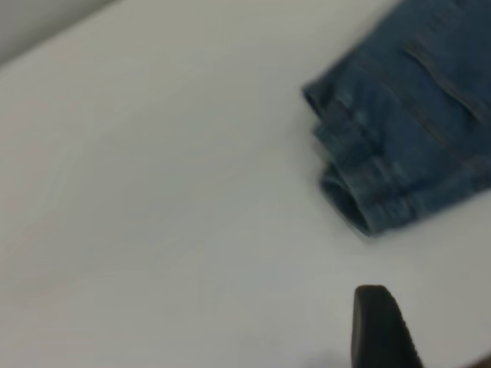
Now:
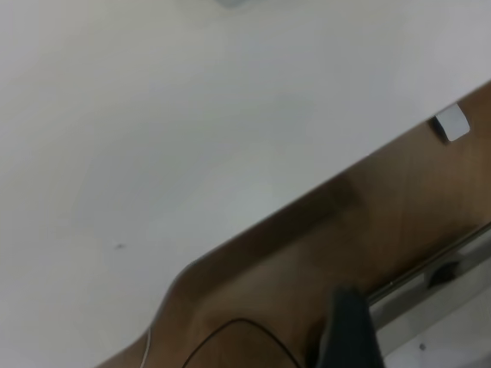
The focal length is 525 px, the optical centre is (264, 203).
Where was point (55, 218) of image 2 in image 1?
out of view
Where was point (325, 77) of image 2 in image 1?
[444, 324]
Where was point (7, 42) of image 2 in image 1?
[214, 303]
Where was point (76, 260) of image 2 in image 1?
out of view
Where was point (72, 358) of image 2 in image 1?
out of view
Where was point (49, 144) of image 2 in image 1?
out of view
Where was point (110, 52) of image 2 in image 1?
[282, 308]
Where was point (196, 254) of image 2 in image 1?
out of view
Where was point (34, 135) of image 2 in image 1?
out of view
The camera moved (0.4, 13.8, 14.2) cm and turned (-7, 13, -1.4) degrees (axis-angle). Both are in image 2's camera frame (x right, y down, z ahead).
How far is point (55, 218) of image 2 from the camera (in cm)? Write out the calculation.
Match in image 1: out of view, so can't triangulate
Depth by eye ~ 32.3 cm
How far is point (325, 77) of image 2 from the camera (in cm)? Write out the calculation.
Match in image 1: (444, 324)
Lens distortion: small
Corrected for the turn = (444, 324) rotated by (7, -13, 1.4) degrees = (314, 256)
Parallax in y = 256 - 77 = 179 px
Pixels from centre = 256 - 203 = 53 px
Depth = (focal length * move down - pixels from centre * move ahead) / parallax = (525 * 13.8 - 53 * 14.2) / 179 = (7245 - 752.6) / 179 = 6492.4 / 179 = 36.3 cm
